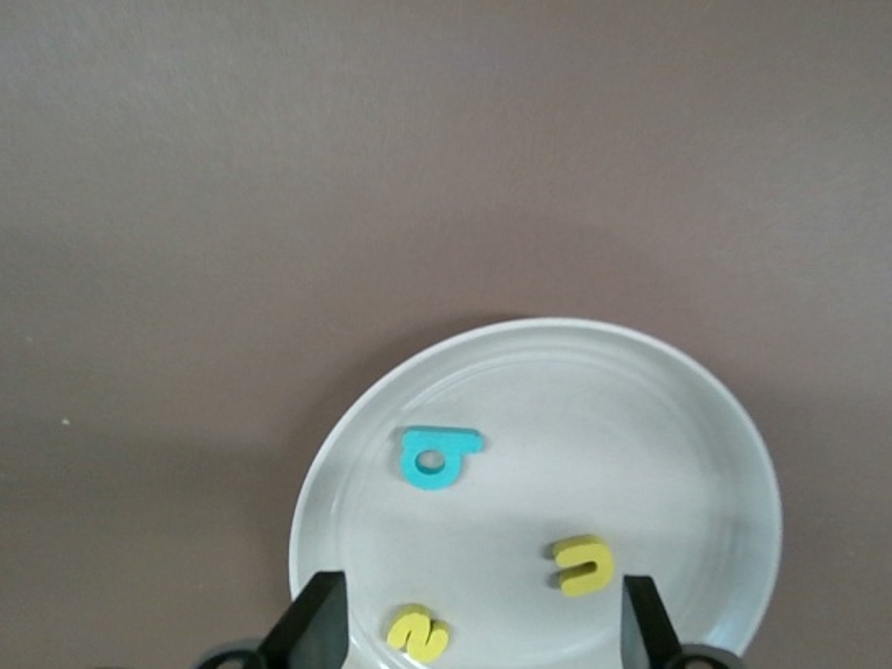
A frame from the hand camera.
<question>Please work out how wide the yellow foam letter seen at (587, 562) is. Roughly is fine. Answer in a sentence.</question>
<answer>The real width of the yellow foam letter seen at (587, 562) is roughly 22 millimeters.</answer>
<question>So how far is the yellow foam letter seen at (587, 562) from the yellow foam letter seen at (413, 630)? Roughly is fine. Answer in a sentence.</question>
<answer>The distance separating the yellow foam letter seen at (587, 562) and the yellow foam letter seen at (413, 630) is roughly 80 millimeters.</answer>
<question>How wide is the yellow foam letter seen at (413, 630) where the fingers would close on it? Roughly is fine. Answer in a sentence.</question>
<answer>Measured across, the yellow foam letter seen at (413, 630) comes to 25 millimeters.</answer>
